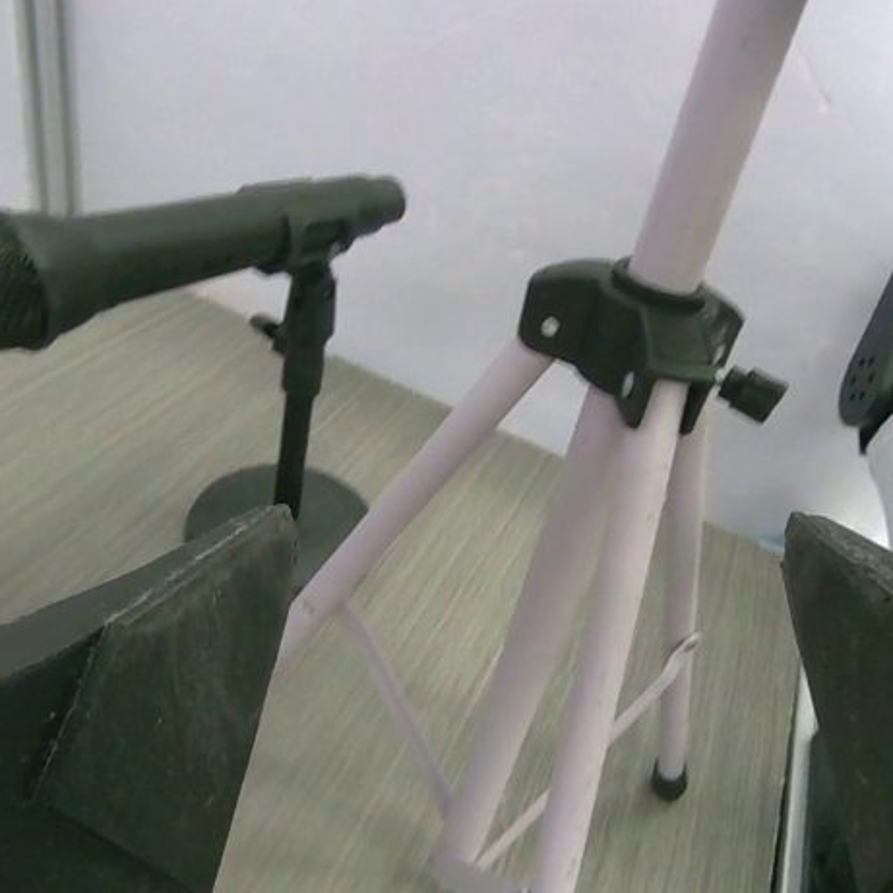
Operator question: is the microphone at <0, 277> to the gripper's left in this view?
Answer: Yes
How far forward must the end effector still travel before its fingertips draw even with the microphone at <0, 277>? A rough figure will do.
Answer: About 13 cm.
